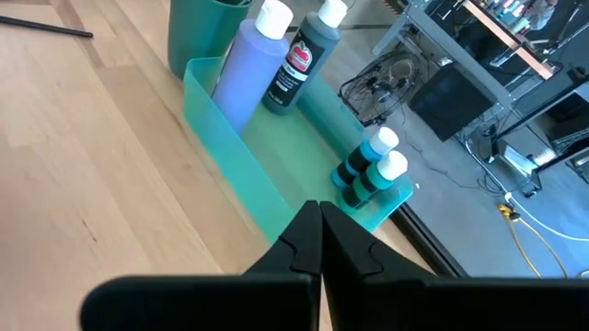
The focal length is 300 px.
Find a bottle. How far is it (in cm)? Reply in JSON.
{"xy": [259, 51], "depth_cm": 26.0}
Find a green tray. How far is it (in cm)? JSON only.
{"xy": [277, 162], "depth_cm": 38.2}
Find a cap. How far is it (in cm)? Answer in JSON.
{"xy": [274, 17], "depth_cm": 25.5}
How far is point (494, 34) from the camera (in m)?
2.517
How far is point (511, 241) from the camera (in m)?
2.180
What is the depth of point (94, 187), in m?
0.261
